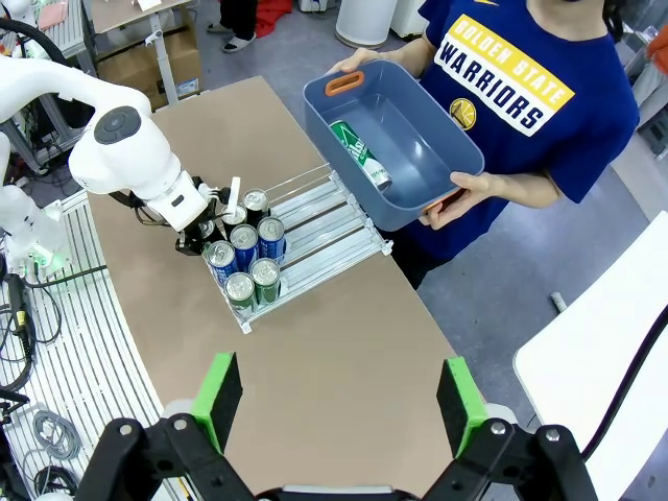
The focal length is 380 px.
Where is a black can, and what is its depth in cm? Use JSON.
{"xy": [256, 200], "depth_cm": 72.8}
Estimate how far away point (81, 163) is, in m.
0.440
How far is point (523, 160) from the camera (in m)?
0.620
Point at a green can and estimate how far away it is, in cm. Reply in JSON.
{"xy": [265, 271], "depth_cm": 65.7}
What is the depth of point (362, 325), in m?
0.785
